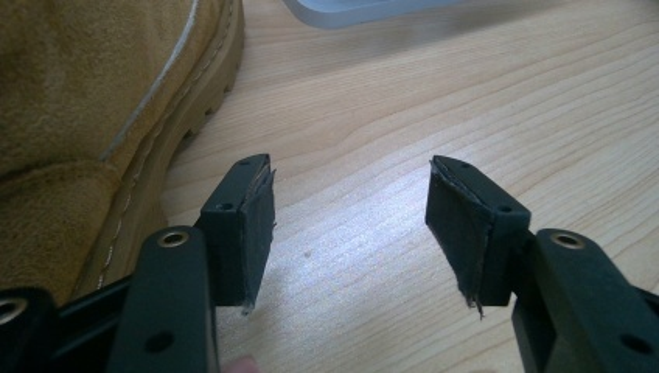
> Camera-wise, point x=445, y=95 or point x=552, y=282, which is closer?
point x=552, y=282
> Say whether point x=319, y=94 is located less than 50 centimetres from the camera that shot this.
Yes.
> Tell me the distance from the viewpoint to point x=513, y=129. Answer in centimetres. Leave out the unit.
20.4
